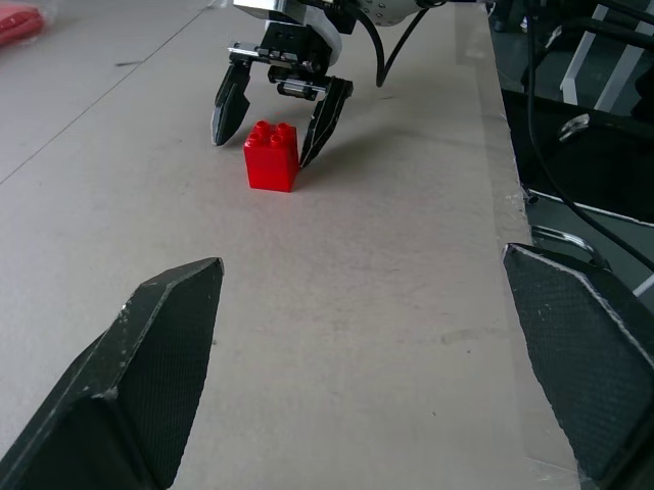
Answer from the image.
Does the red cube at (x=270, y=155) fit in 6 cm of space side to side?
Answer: Yep.
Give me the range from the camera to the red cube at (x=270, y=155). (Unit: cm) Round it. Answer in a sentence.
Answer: The red cube at (x=270, y=155) appears at a camera distance of 28 cm.
